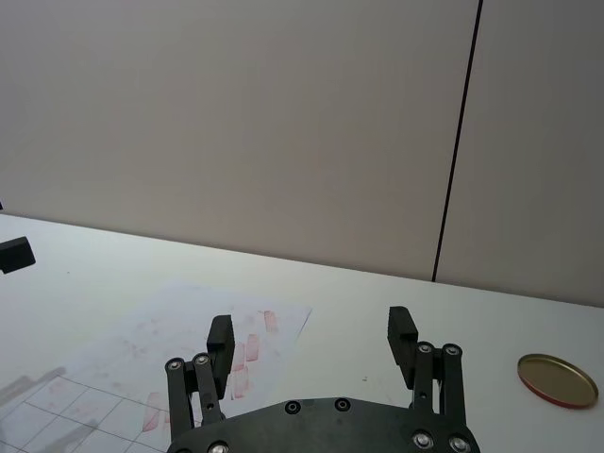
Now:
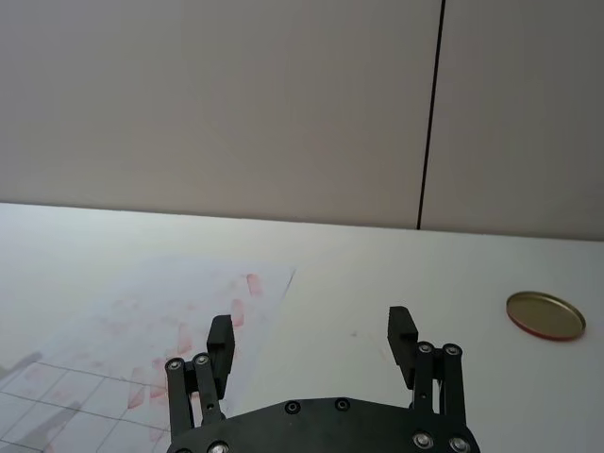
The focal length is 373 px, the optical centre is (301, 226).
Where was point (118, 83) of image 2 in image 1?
[163, 121]
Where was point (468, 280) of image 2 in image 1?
[480, 337]
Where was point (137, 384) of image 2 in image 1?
[152, 408]
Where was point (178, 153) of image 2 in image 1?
[210, 188]
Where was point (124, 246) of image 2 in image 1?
[149, 272]
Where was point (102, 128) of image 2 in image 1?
[142, 160]
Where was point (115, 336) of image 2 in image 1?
[135, 359]
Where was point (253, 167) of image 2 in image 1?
[279, 208]
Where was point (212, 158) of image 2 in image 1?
[241, 196]
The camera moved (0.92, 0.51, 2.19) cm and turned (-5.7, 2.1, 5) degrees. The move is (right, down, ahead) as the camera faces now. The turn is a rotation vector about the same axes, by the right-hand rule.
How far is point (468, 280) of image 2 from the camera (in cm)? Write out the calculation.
Same point in image 1: (480, 337)
Lens distortion: small
Corrected for the turn = (480, 337) rotated by (5.7, -2.1, -5) degrees = (467, 282)
Disparity in y = 282 - 280 = 2 px, too small to triangulate
Depth ≈ 39.8 cm
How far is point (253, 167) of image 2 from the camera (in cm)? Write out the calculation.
Same point in image 1: (279, 208)
Lens distortion: small
Corrected for the turn = (279, 208) rotated by (5.7, -2.1, -5) degrees = (262, 173)
Disparity in x = 262 - 253 = 9 px, too small to triangulate
Depth ≈ 51.0 cm
